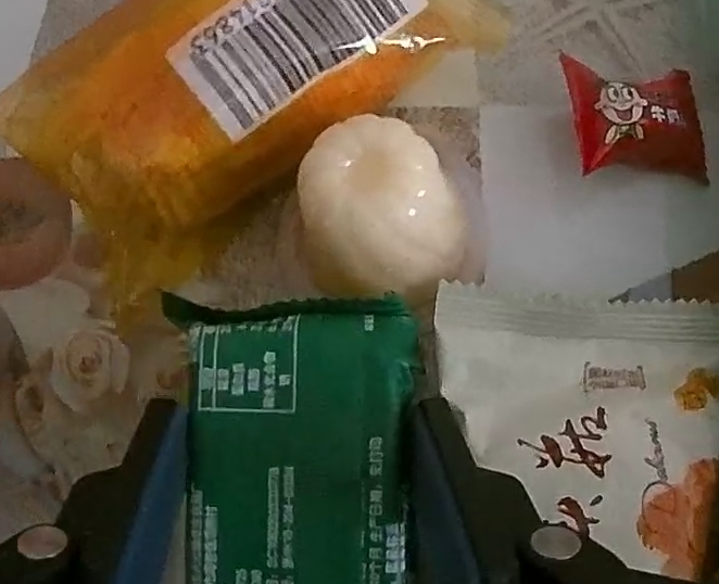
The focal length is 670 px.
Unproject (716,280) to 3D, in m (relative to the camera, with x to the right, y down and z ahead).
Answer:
(0.083, -0.001, 0.139)

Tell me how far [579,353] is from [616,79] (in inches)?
2.87

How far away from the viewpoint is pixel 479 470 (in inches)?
3.76

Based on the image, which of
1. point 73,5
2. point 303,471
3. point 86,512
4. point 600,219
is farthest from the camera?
point 73,5

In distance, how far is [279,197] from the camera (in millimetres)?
156

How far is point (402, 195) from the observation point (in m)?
0.117

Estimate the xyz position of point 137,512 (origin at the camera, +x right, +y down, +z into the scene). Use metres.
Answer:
(-0.029, 0.030, 0.084)

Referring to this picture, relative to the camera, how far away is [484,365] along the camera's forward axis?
0.126 m

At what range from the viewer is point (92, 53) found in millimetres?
123

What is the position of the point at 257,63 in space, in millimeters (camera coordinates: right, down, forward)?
(-19, -43, 120)

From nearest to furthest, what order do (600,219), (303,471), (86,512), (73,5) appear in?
(86,512)
(303,471)
(600,219)
(73,5)

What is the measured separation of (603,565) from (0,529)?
14.3cm

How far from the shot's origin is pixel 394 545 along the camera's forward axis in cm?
10.8

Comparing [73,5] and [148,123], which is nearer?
[148,123]

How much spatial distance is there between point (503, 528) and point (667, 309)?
6.7 cm

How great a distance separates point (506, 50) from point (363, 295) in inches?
2.99

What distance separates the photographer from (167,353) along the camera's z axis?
0.151 metres

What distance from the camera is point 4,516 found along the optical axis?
0.482ft

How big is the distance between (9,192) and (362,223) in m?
0.112

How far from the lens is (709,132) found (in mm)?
146

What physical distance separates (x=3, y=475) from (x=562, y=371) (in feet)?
0.443

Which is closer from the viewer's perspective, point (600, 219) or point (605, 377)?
point (605, 377)

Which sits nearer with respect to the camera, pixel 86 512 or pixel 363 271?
pixel 86 512
